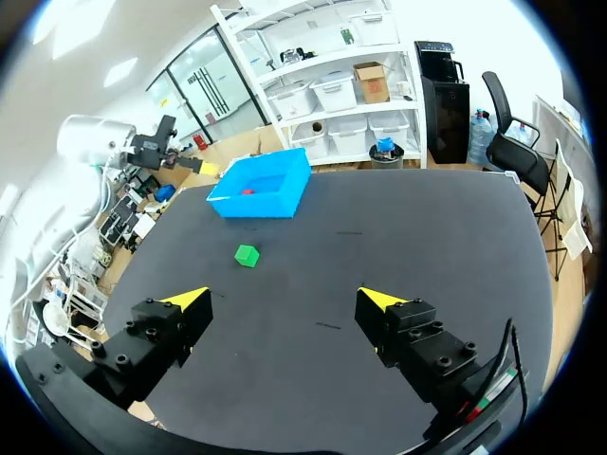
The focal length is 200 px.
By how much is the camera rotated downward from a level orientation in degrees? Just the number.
46
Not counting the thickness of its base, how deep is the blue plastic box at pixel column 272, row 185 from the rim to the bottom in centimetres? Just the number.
7
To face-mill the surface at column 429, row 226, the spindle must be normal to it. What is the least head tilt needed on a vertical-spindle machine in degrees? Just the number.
0
